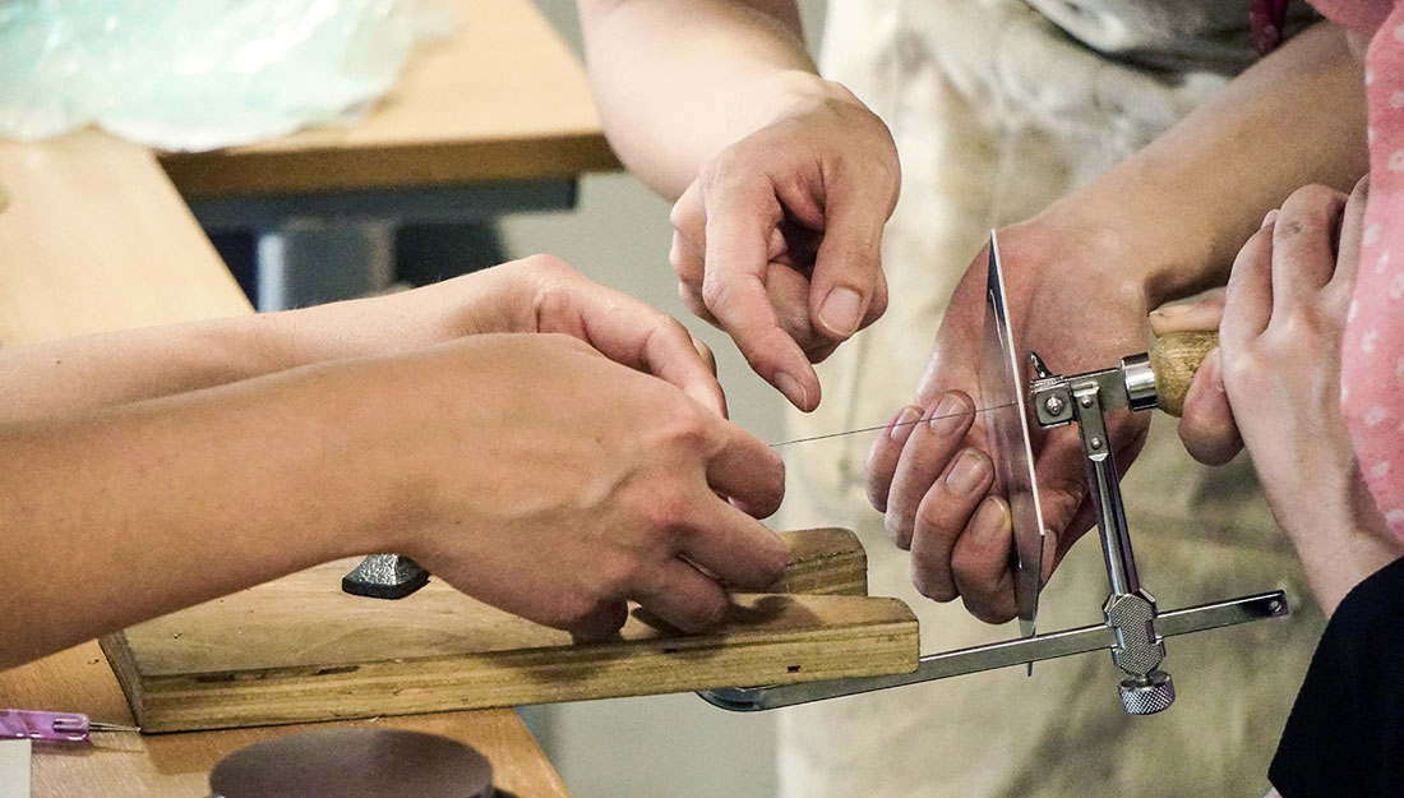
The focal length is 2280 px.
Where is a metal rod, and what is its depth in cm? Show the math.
Location: (1001, 654)
Edge pixels: (706, 700), (1283, 603)
Size in the image = sqrt((1283 - 706)^2 + (700 - 603)^2) = 585 px
True size ≈ 18.9 cm
Depth = focal length * true size / size in the image = 2280 * 18.9 / 585 = 73.7 cm
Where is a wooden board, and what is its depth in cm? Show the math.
Location: (485, 647)
Edge pixels: (114, 665), (911, 626)
Size in the image = sqrt((911 - 114)^2 + (665 - 626)^2) = 798 px
True size ≈ 24.7 cm
Depth = focal length * true size / size in the image = 2280 * 24.7 / 798 = 70.6 cm
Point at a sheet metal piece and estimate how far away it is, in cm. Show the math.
Location: (1011, 444)
Edge pixels: (992, 231), (1034, 632)
Size in the image = sqrt((1034 - 992)^2 + (632 - 231)^2) = 403 px
True size ≈ 13.5 cm
Depth = focal length * true size / size in the image = 2280 * 13.5 / 403 = 76.4 cm
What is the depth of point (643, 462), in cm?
69.5
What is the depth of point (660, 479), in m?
0.696
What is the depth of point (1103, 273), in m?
0.881
